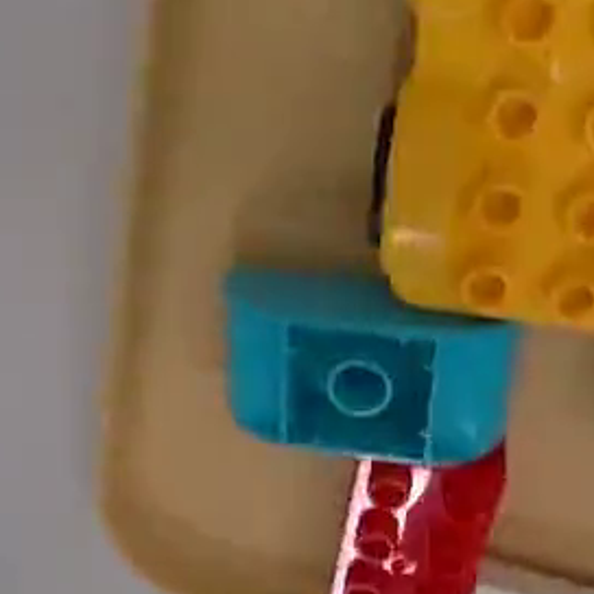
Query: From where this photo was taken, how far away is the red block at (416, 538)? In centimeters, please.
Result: 19.8 centimeters
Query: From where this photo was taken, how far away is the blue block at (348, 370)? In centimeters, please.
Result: 17.8 centimeters
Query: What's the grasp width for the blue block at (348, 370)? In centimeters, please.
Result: 3.8 centimeters
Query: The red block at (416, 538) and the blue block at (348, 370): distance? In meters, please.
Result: 0.048 meters
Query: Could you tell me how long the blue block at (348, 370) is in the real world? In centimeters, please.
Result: 5.9 centimeters
